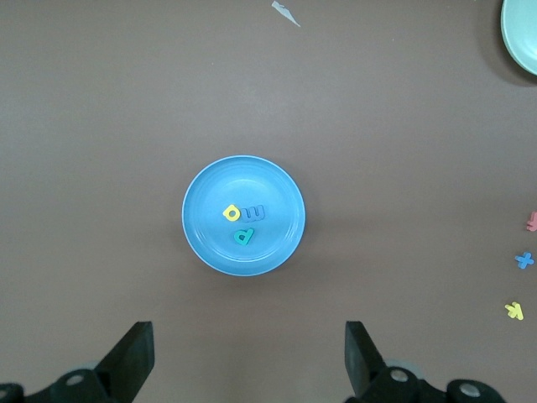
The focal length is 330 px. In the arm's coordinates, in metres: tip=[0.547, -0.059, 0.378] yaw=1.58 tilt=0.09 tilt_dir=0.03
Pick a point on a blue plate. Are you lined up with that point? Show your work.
Blue plate: at (201, 243)
Going straight down, the gripper lands at: (264, 202)
Error right in the picture ≈ -0.104 m
Error up in the picture ≈ -0.066 m
Picture right, in the arm's axes = (cos(yaw), sin(yaw)) = (cos(1.58), sin(1.58)) = (-0.009, 1.000)
Picture up, in the arm's axes = (-sin(yaw), cos(yaw)) = (-1.000, -0.009)
Move = error right · picture right + error up · picture up = -0.104 · (-0.009, 1.000) + (-0.066) · (-1.000, -0.009) = (0.067, -0.103) m
Goal = tip + move = (0.547, -0.059) + (0.067, -0.103) = (0.614, -0.162) m
Distance to move = √(0.067² + (-0.103)²) = 0.123 m
Lined up (within 0.02 m)? 0.123 ≥ 0.02, so no
